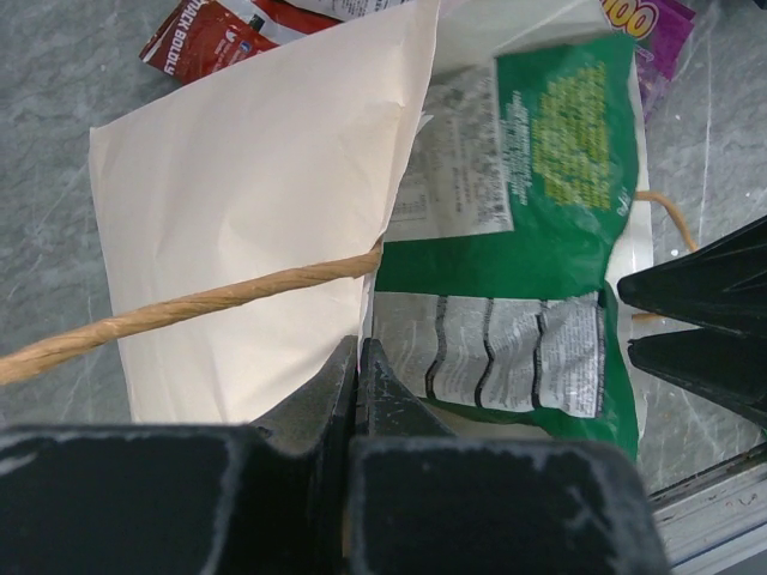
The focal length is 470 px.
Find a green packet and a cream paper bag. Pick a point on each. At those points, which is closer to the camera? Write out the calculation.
Green packet: at (496, 308), depth ≈ 22.1 cm
Cream paper bag: at (265, 168), depth ≈ 19.8 cm
Comparison: 19.8 < 22.1
Closer: cream paper bag
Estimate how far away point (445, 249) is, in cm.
23.7
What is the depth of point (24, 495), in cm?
3.1
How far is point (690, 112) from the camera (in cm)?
45.1
